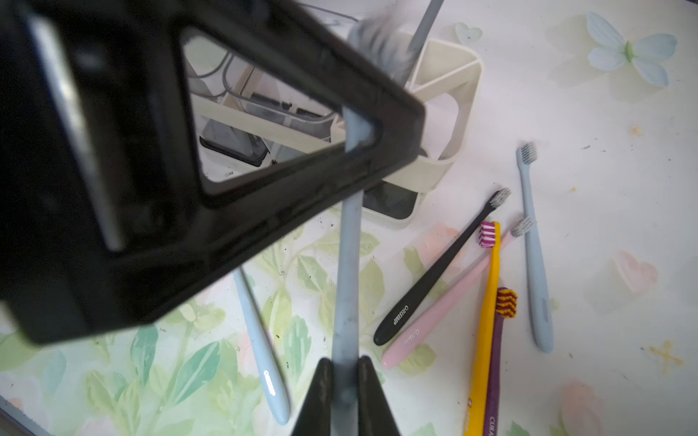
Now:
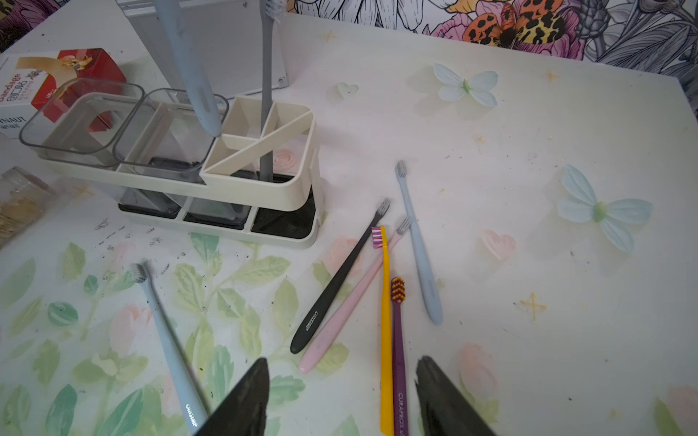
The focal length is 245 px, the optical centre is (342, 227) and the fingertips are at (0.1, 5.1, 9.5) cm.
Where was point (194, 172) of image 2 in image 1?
[322, 124]
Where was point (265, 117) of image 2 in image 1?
[414, 58]
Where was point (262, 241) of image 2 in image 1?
[349, 211]
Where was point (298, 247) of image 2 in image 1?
[390, 227]
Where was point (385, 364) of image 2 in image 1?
[479, 382]
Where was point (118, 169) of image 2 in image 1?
[223, 102]
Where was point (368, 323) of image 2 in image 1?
[460, 330]
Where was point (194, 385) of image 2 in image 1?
[271, 351]
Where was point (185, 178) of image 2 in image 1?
[304, 129]
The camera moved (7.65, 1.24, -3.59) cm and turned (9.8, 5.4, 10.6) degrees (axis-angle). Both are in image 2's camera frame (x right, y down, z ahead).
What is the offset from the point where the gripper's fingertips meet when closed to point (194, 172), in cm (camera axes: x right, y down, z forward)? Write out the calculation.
Match in image 1: (322, 124)
Lens distortion: small
Corrected for the turn = (322, 124) rotated by (-9.8, -5.4, -10.6) degrees = (286, 176)
Shift in x = 286 - 194 = 92 px
Pixels from centre = 286 - 342 = -56 px
Depth = (focal length * move right - pixels from centre * move ahead) / shift = (245 * 7.65 - (-56) * (-3.59)) / 92 = (1874.25 - 201.04) / 92 = 1673.21 / 92 = 18.2 cm
Right of the camera ≈ -11.0 cm
Down from the camera ≈ -3.9 cm
Offset = (right, down, depth) - fingertips = (-11.0, -3.9, 18.2) - (0.1, 5.1, 9.5) = (-11.1, -9.0, 8.7) cm
Would the fingertips close on that exact spot? no
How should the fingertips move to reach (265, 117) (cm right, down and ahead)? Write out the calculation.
Match in image 1: (414, 58)
Lens distortion: small
Corrected for the turn = (414, 58) rotated by (-9.8, -5.4, -10.6) degrees = (359, 109)
Shift in x = 359 - 265 = 94 px
Pixels from centre = 359 - 342 = 17 px
Depth = (focal length * move right - pixels from centre * move ahead) / shift = (245 * 7.65 - 17 * (-3.59)) / 94 = (1874.25 - (-61.03)) / 94 = 1935.28 / 94 = 20.6 cm
Right of the camera ≈ -6.5 cm
Down from the camera ≈ -8.6 cm
Offset = (right, down, depth) - fingertips = (-6.5, -8.6, 20.6) - (0.1, 5.1, 9.5) = (-6.6, -13.7, 11.1) cm
Would the fingertips close on that exact spot? no
